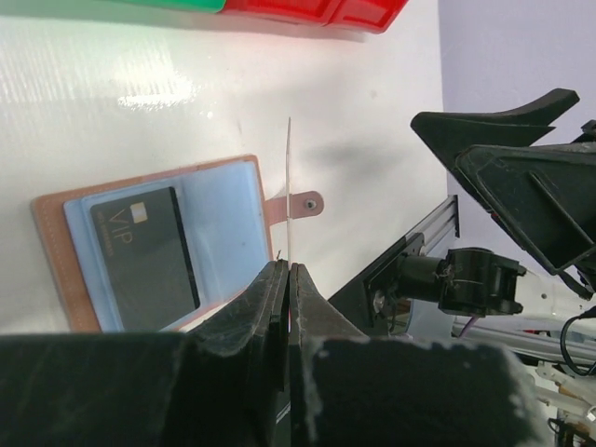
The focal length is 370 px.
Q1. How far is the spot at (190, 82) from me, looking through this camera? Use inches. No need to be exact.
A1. 10in

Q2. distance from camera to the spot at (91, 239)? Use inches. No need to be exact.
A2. 8in

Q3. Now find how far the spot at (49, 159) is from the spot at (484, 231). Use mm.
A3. 762mm

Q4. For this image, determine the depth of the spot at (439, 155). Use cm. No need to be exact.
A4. 27cm

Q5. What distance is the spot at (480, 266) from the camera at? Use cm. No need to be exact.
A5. 43cm

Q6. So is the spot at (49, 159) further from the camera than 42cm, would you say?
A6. no

